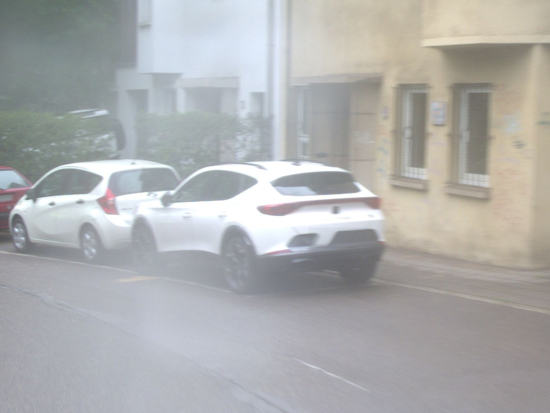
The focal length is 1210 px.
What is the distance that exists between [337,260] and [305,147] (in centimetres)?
835

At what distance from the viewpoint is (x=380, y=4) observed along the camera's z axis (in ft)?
61.1

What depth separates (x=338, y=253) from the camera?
1365 cm

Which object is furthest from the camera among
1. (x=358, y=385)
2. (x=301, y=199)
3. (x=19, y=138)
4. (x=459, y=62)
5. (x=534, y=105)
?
(x=19, y=138)

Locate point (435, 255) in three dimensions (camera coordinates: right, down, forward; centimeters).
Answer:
(225, 69, 1698)

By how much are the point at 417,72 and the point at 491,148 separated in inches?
84.1

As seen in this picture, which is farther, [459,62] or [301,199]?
[459,62]

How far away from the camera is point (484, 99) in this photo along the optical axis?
16.4 metres

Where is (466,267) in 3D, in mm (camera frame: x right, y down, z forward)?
(2477, 790, 15663)

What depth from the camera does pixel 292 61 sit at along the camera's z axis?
21893mm

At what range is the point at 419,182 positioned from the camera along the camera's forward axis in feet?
58.1

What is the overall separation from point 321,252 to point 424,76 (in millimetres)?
4845

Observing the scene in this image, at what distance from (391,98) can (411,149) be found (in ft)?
3.15

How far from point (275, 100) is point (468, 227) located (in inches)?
283

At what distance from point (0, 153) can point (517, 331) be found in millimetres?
17821

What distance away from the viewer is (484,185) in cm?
1618

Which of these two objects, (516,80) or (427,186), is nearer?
(516,80)

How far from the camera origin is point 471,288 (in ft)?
45.2

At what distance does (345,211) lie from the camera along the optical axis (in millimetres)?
13748

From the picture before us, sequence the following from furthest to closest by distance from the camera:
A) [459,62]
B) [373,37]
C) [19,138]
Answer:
[19,138], [373,37], [459,62]

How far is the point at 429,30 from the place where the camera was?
17.2 metres

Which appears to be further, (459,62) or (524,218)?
(459,62)

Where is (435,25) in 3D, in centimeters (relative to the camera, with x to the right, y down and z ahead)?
(212, -238, 1596)
